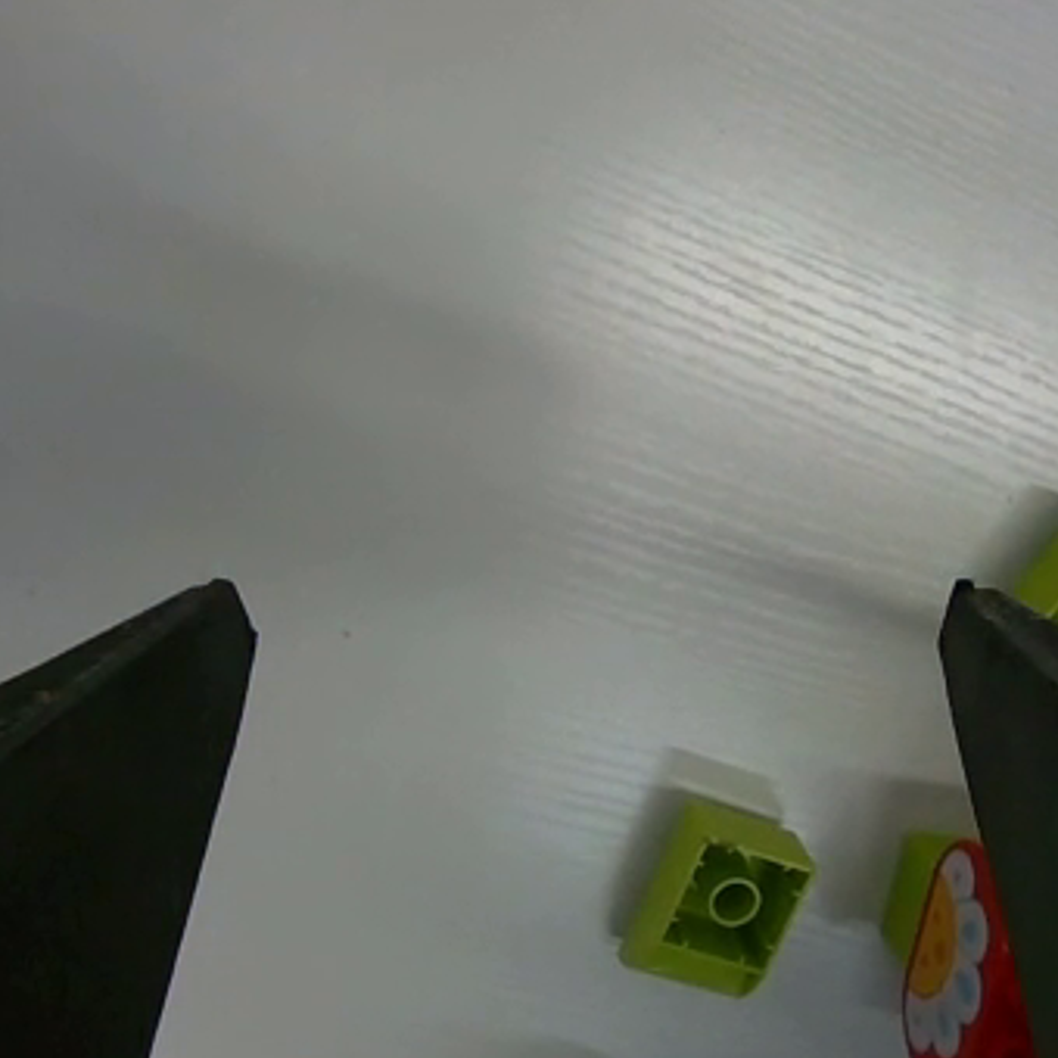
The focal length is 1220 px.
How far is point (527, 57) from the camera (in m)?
0.269
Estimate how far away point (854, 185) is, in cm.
28.9
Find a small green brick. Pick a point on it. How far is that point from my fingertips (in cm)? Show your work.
Where the fingertips would meet: at (591, 610), depth ≈ 14.9 cm
Small green brick: at (735, 875), depth ≈ 29.8 cm
Forward = object depth - fingertip depth = 29.8 - 14.9 = 14.9 cm
Right of the fingertips ≈ 2.9 cm
Down from the fingertips ≈ 8.4 cm
Straight-line distance = sqrt(forward^2 + right^2 + down^2) = sqrt(14.9^2 + 2.9^2 + 8.4^2) = 17.3 cm
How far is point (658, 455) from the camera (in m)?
0.294
